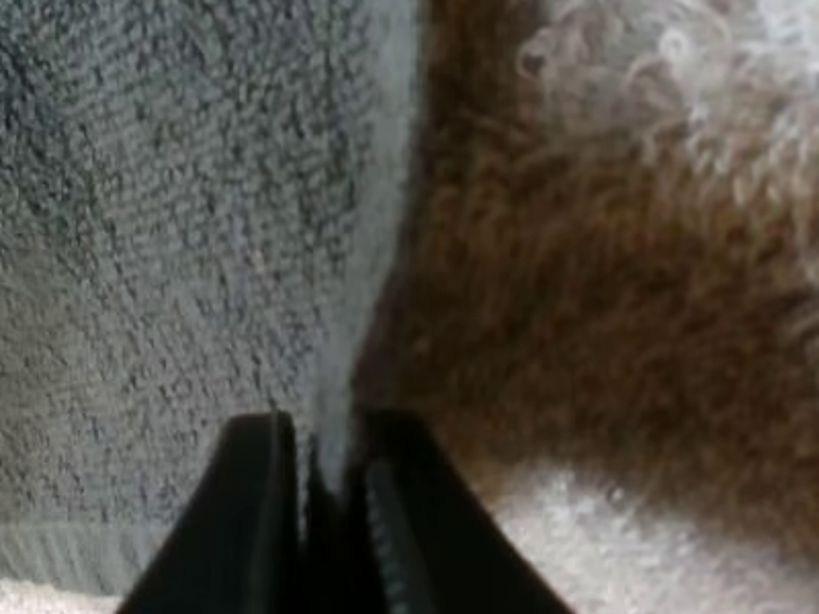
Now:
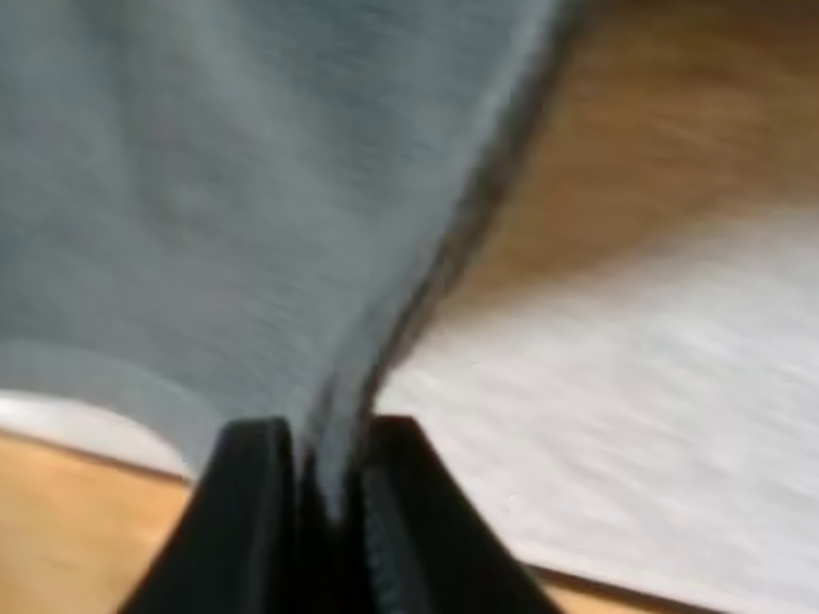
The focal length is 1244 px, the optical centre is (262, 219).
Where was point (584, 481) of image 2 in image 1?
out of view
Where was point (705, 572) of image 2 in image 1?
out of view
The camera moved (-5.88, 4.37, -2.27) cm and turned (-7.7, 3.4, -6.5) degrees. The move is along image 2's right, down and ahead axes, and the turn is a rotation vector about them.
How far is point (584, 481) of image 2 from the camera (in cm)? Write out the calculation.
Same point in image 1: out of view, so can't triangulate
Depth ≈ 22.7 cm
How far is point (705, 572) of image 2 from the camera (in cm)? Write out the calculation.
Same point in image 1: out of view, so can't triangulate
Depth ≈ 21.6 cm
